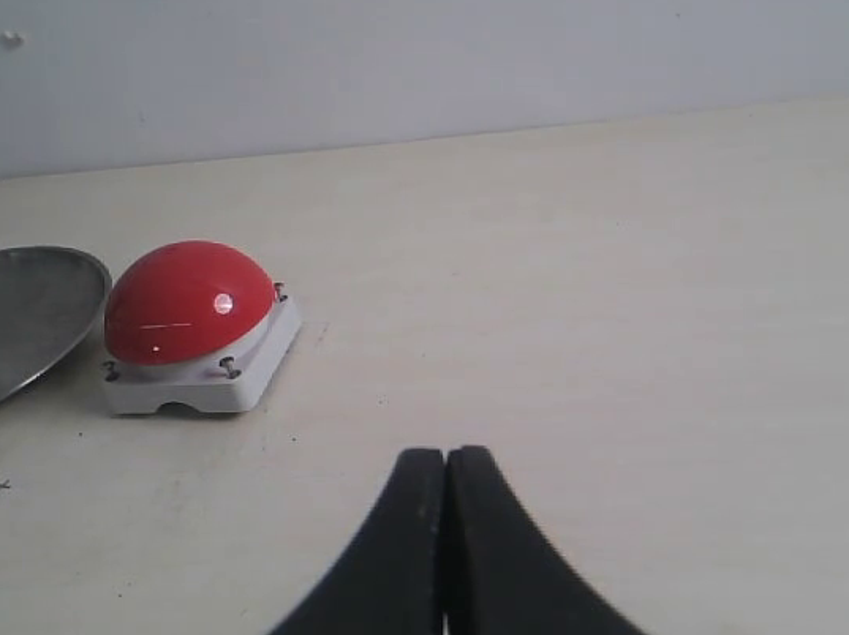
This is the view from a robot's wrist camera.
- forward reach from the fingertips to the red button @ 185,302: 0.277 m
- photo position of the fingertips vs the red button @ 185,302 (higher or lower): lower
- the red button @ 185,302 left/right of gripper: left
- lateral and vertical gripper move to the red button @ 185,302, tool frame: left 0.129 m; down 0.073 m
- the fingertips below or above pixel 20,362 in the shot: below
